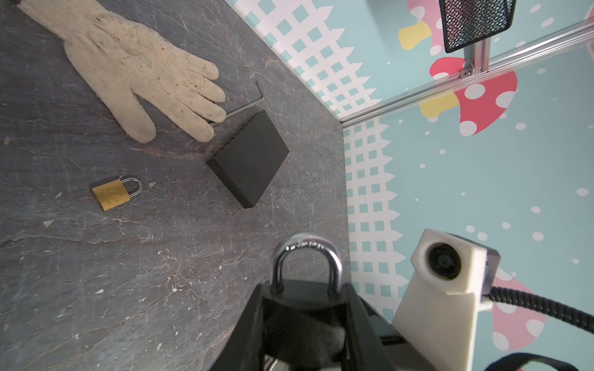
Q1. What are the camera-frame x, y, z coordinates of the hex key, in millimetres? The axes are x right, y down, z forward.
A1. (-88, -175, 451)

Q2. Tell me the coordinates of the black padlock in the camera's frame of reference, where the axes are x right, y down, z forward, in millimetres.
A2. (2, 42, 77)

